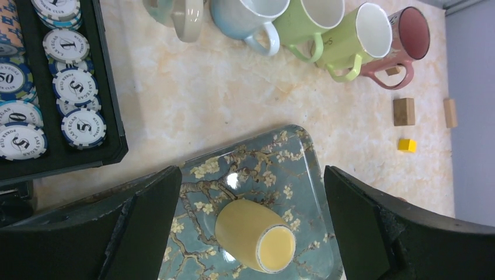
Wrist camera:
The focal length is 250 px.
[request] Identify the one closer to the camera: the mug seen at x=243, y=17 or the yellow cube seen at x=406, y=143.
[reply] The mug
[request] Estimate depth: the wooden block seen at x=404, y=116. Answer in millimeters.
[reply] 548 millimeters
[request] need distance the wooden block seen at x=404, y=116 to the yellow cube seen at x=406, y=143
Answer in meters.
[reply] 0.059 meters
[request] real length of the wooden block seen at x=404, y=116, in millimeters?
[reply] 59 millimeters
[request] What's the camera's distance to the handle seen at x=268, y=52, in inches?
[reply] 13.6 inches
